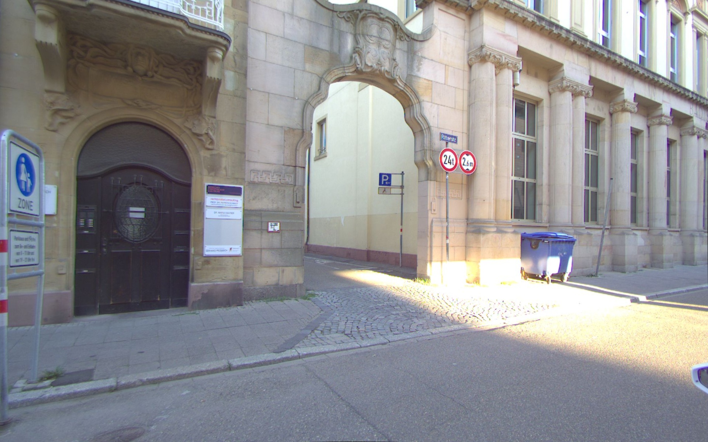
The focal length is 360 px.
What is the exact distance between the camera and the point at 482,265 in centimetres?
935

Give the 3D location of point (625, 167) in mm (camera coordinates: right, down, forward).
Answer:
(11199, -2267, 15108)

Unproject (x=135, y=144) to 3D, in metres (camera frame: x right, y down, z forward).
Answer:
(-6.50, -2.24, 10.65)

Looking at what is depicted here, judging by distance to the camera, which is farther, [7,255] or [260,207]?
[260,207]

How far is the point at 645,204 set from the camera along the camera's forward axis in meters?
15.0

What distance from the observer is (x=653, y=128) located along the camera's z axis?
14.8 metres

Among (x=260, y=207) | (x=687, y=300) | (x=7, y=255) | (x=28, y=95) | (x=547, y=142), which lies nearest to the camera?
(x=7, y=255)

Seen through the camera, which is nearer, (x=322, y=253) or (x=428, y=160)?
(x=428, y=160)

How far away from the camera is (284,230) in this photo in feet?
23.5

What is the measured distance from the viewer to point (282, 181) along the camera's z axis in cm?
729

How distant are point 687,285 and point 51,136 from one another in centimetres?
1507

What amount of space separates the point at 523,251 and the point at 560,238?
982 mm

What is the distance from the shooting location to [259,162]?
7.05 m

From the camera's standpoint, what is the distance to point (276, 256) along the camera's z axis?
7.09 m

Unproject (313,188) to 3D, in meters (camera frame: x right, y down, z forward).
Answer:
(-2.21, -1.73, 18.51)

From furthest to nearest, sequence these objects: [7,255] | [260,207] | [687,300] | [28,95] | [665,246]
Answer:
[665,246] → [687,300] → [260,207] → [28,95] → [7,255]

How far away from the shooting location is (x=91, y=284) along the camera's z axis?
18.5ft

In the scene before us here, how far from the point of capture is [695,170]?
1658 cm

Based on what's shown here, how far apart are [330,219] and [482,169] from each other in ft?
28.1

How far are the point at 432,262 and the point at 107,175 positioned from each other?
6957 millimetres

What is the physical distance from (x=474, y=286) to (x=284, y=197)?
16.2 feet

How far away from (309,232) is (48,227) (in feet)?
45.5

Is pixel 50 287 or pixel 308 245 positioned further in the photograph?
pixel 308 245
